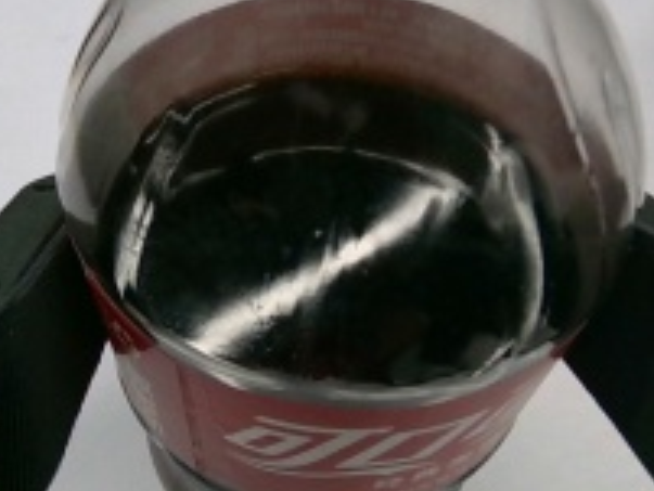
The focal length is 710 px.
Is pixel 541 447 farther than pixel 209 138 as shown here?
Yes

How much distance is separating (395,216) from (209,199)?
1.9 cm

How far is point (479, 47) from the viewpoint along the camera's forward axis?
6.9cm

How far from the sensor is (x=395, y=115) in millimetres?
70

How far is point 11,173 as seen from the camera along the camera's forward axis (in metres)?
0.260

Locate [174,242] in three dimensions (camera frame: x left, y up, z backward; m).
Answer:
(0.016, 0.000, -0.072)

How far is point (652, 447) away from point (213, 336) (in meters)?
0.056

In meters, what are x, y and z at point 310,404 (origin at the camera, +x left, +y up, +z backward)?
(0.002, -0.016, -0.071)

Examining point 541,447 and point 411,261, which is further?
point 541,447

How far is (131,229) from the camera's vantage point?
74 millimetres

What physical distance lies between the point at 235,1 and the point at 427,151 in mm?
24

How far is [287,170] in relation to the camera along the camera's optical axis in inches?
2.78

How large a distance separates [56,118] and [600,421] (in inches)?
8.81

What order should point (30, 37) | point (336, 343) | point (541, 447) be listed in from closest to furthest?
point (336, 343) < point (541, 447) < point (30, 37)

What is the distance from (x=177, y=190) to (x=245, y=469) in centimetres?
3.5

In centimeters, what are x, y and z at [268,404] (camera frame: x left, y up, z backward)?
(0.6, -1.6, -7.2)

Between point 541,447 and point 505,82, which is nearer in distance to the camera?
point 505,82

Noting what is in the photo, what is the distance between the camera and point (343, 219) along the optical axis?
70 mm

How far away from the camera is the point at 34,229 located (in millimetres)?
85

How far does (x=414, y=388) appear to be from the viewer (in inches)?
2.77

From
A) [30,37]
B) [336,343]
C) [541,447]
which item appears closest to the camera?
[336,343]

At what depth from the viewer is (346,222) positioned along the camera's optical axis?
0.230 ft
